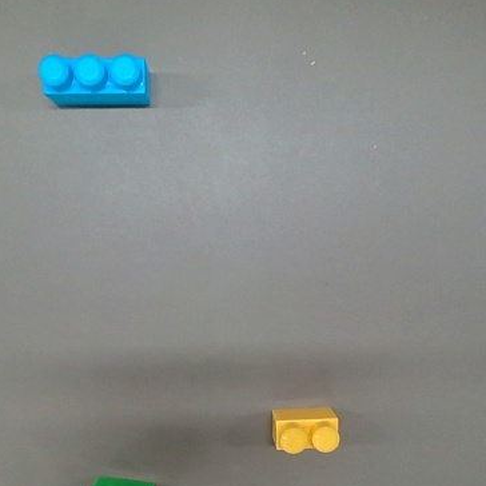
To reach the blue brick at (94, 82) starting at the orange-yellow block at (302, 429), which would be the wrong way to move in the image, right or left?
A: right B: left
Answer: A
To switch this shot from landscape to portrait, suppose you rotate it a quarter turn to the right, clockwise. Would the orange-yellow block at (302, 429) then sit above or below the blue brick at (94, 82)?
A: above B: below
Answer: B
